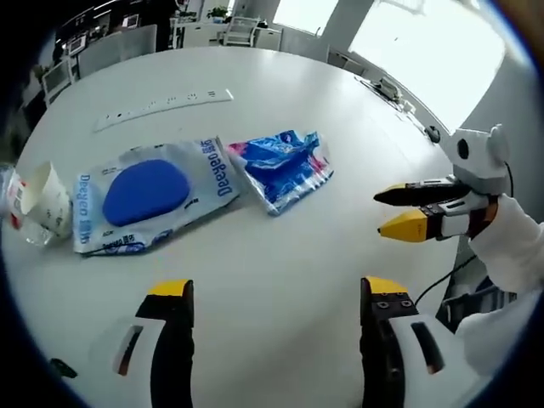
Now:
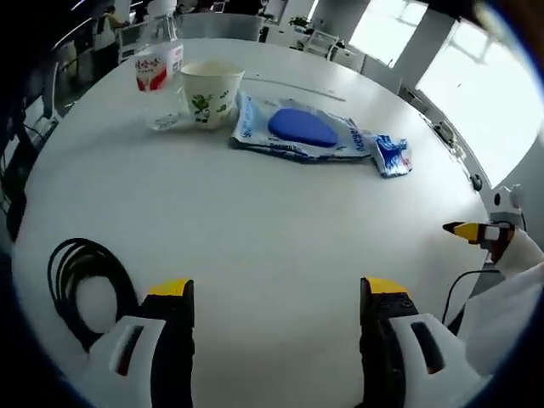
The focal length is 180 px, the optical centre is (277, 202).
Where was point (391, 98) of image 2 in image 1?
[318, 68]
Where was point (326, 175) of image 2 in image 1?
[171, 261]
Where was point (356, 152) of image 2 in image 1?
[214, 202]
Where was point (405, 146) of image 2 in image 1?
[316, 142]
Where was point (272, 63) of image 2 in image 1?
[150, 82]
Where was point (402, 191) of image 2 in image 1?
[314, 222]
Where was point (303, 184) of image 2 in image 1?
[143, 287]
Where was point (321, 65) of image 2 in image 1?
[220, 56]
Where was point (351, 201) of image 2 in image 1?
[209, 291]
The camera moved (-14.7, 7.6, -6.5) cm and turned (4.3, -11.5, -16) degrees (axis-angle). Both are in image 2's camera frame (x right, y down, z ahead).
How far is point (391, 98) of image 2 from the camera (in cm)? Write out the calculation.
Match in image 1: (318, 68)
Lens distortion: too large to triangulate
Depth ≈ 71.5 cm
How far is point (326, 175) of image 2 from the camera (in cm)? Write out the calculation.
Match in image 1: (171, 261)
Lens distortion: too large to triangulate
Depth ≈ 22.2 cm
